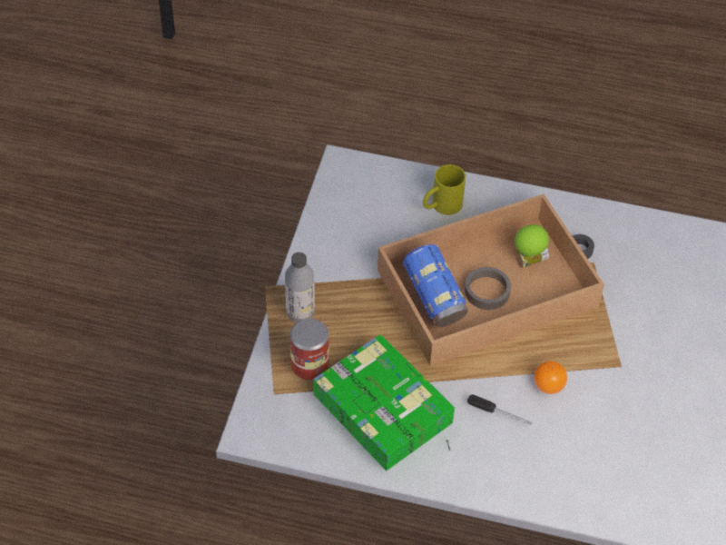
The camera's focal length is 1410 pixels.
camera depth of the screwdriver at (490, 407) (m):
2.69
the surface at (378, 485) depth from viewpoint (m):
2.61
camera-to-mug at (446, 190) distance (m):
2.95
the screwdriver at (490, 407) ↔ the can at (309, 348) distance (m):
0.37
the can at (309, 348) depth (m):
2.66
further back: the surface at (434, 241) or the surface at (48, 500):
surface at (48, 500)
camera range to the surface at (372, 450) (m):
2.62
